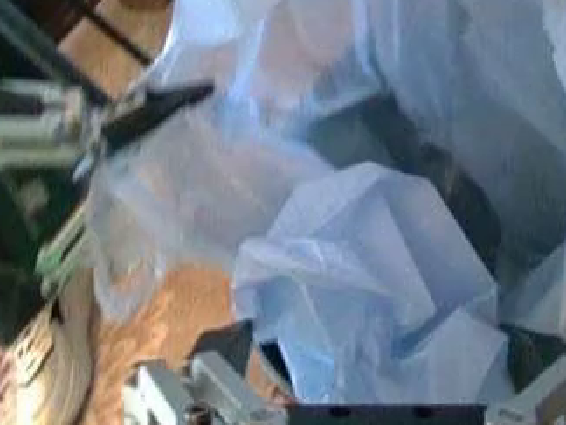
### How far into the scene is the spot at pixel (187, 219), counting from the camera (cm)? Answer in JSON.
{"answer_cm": 30.2}

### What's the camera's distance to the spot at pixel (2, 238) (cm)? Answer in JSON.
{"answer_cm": 29.6}

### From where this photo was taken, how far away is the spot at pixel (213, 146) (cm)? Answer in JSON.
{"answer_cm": 29.9}

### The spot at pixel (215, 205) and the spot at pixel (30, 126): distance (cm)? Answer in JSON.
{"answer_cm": 9.2}

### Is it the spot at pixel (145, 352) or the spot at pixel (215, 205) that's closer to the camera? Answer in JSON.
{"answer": "spot at pixel (215, 205)"}

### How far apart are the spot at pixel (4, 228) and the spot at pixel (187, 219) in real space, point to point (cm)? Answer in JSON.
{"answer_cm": 8.8}

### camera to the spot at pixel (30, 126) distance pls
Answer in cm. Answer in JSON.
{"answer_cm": 28.0}

